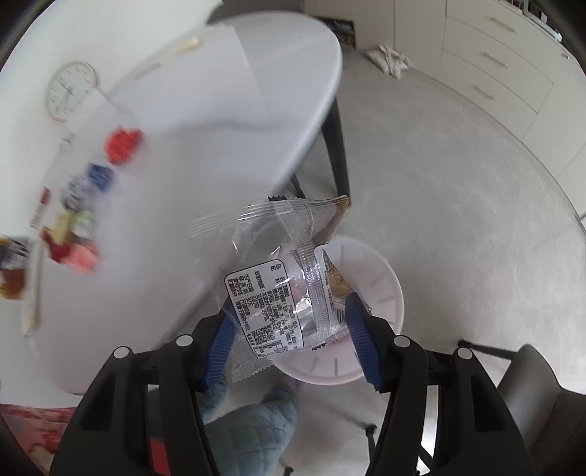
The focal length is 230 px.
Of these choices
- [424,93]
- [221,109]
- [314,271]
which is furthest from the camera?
[424,93]

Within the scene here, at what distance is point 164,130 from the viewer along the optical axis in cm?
24.9

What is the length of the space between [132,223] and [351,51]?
223.8cm

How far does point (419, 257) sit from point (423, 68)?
1.511 m

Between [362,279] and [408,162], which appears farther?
[408,162]

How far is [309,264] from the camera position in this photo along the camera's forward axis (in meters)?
0.106

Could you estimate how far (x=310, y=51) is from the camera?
0.250 metres

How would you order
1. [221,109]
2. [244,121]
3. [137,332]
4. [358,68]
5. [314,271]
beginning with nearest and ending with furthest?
[314,271], [137,332], [244,121], [221,109], [358,68]

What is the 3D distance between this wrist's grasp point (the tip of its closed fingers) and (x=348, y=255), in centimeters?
32.1

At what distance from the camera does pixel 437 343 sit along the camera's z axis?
2.279 ft

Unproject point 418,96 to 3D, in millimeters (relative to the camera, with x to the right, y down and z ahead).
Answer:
(860, -986, 1125)

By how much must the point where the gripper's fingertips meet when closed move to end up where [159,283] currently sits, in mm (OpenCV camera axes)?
(-114, 0, 37)

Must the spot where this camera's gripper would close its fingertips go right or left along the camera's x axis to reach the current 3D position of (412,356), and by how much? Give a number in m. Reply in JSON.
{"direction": "right", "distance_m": 0.038}

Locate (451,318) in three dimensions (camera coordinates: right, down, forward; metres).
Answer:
(0.647, 0.311, 0.712)

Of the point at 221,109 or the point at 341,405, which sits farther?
the point at 341,405

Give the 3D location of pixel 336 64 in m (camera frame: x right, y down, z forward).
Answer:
(0.058, -0.229, 0.223)

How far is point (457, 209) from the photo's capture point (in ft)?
2.783

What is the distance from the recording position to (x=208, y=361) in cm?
6.6

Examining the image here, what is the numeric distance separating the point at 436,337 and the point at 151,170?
0.998 meters

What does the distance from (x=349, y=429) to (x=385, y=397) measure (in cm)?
19.8

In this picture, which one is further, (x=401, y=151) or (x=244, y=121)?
(x=401, y=151)

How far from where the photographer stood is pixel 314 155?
3.594 ft

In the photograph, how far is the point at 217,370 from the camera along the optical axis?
0.236 ft

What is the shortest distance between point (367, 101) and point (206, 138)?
1.366m

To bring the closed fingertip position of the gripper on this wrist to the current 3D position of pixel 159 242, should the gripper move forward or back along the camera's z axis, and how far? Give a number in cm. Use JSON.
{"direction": "forward", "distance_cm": 5.2}

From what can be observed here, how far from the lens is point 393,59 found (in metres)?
1.187

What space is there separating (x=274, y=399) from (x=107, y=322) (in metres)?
0.643
